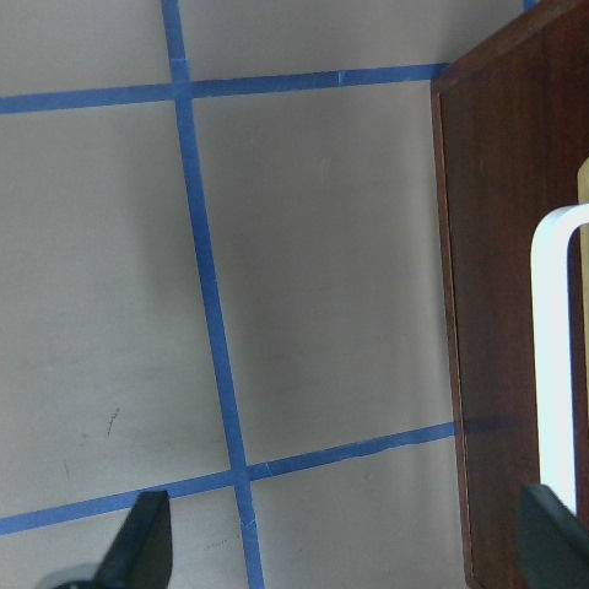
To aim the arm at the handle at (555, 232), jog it 3 inches right and 3 inches up.
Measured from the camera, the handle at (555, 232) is 8 inches away.
